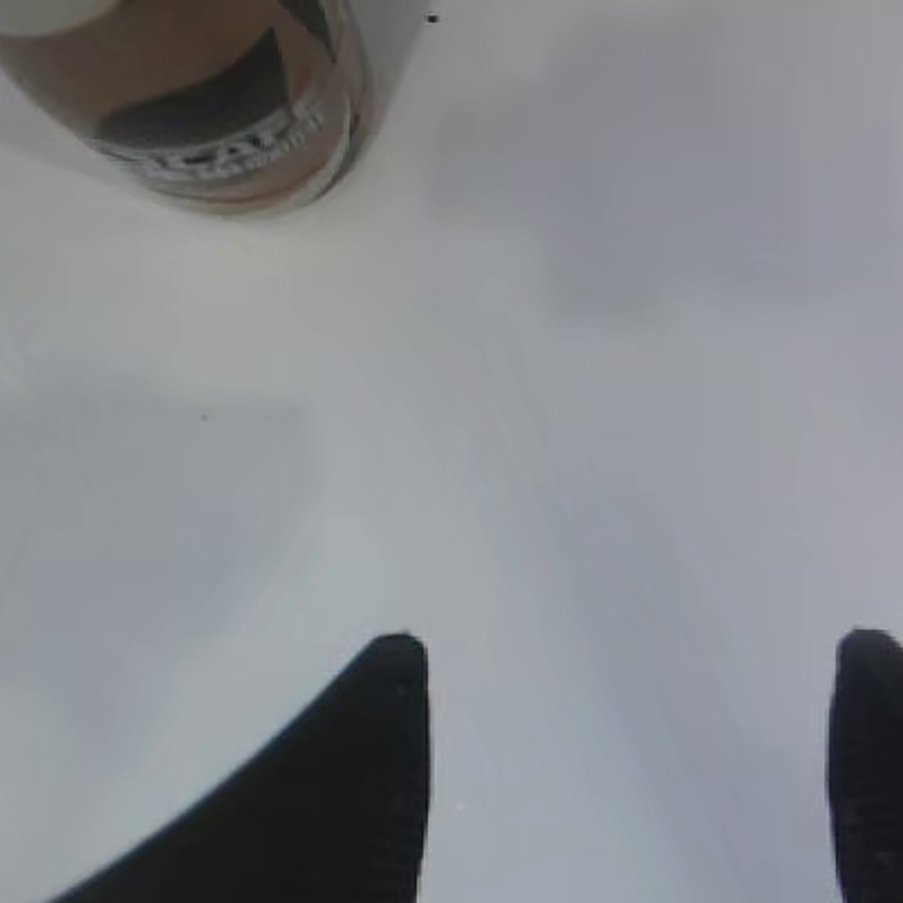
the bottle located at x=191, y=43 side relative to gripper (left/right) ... left
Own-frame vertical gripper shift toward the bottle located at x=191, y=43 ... up
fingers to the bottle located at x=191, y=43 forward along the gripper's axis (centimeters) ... 6.6
